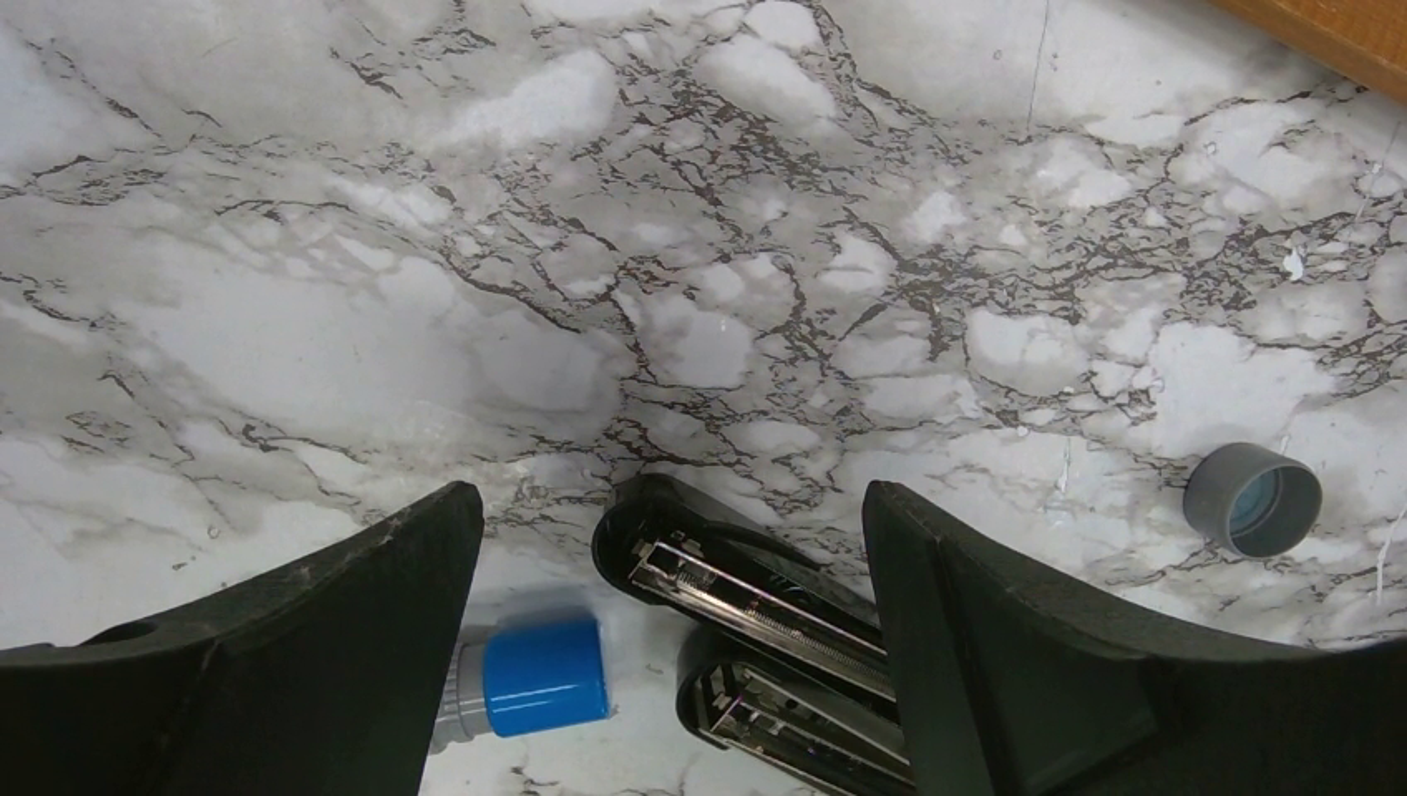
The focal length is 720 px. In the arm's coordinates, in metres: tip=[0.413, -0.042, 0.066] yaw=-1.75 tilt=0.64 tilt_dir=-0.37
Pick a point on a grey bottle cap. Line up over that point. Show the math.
Grey bottle cap: pixel (1253, 496)
Spot straight below the gripper: (656, 430)
Offset right in the image ≈ 0.188 m
Offset up in the image ≈ -0.028 m
Image right, in the arm's axes = (cos(yaw), sin(yaw)) = (cos(-1.75), sin(-1.75)) = (-0.178, -0.984)
Image up, in the arm's axes = (-sin(yaw), cos(yaw)) = (0.984, -0.178)
Move = offset right × image right + offset up × image up = 0.188 × (-0.178, -0.984) + (-0.028) × (0.984, -0.178) = (-0.061, -0.180) m
Goal = tip + move = (0.413, -0.042) + (-0.061, -0.180) = (0.352, -0.222) m
Distance to move = √((-0.061)² + (-0.180)²) = 0.190 m
Lined up before the move (within 0.02 m)? 0.190 ≥ 0.02, so no
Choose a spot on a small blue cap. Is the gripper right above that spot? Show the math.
Small blue cap: pixel (545, 672)
Spot straight below the gripper: (656, 430)
Offset right in the image ≈ -0.032 m
Offset up in the image ≈ -0.060 m
Image right, in the arm's axes = (cos(yaw), sin(yaw)) = (cos(-1.75), sin(-1.75)) = (-0.178, -0.984)
Image up, in the arm's axes = (-sin(yaw), cos(yaw)) = (0.984, -0.178)
Move = offset right × image right + offset up × image up = -0.032 × (-0.178, -0.984) + (-0.060) × (0.984, -0.178) = (-0.053, 0.042) m
Goal = tip + move = (0.413, -0.042) + (-0.053, 0.042) = (0.360, 0.000) m
Distance to move = √((-0.053)² + 0.042²) = 0.068 m
Lined up (within 0.02 m)? 0.068 ≥ 0.02, so no
